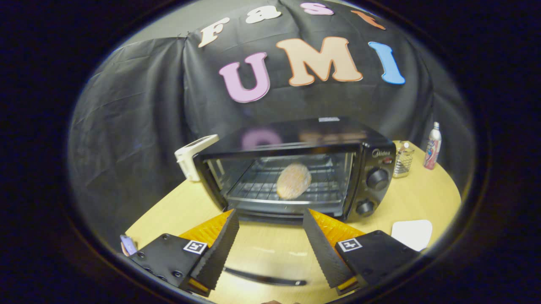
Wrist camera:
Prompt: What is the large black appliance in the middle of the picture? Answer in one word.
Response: Oven

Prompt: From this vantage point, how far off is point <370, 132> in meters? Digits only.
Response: 0.176

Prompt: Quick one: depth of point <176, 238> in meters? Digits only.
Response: 0.061

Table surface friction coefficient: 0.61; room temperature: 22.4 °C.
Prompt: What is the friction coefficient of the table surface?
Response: It is 0.61.

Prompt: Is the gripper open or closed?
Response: The gripper is open.

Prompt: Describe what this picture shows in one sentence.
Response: A two-jawed gripper faces a small black toaster oven with a roundish tan item at its front, on a light wooden table in front of black fabric with colourful letters on it.

